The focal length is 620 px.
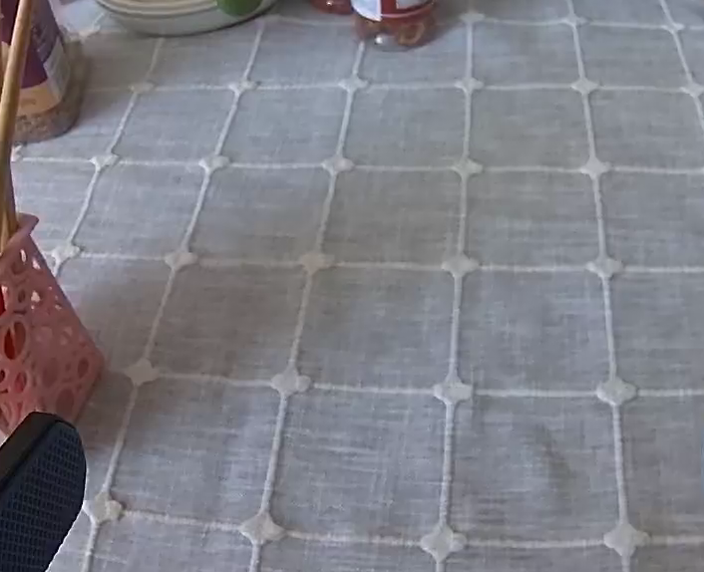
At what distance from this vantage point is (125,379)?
346mm

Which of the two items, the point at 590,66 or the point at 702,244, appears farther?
the point at 590,66

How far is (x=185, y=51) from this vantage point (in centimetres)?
49.8

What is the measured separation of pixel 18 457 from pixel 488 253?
29.9cm

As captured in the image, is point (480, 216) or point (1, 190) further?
point (480, 216)

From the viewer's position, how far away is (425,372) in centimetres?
33.3

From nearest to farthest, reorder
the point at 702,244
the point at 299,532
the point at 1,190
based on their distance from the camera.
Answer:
the point at 1,190
the point at 299,532
the point at 702,244

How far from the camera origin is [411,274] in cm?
36.7

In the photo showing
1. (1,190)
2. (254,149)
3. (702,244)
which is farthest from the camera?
(254,149)

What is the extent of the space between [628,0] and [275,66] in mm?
264

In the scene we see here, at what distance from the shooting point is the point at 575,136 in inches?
16.28

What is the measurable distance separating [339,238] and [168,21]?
0.741 ft

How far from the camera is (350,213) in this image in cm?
39.7

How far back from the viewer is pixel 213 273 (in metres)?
0.380

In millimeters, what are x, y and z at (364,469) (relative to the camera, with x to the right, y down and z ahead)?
(5, 78, 307)

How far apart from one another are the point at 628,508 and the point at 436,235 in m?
0.172

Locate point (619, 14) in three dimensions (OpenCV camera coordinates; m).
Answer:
(0.192, -0.192, 0.478)

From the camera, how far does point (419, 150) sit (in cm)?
42.0

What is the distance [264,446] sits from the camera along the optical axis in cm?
31.8

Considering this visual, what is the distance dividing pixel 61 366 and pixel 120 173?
156 millimetres

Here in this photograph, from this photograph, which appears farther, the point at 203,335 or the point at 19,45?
the point at 203,335

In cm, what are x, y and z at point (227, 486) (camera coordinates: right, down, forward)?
(-5.4, 8.7, 30.8)

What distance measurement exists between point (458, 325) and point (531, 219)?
7.7 centimetres
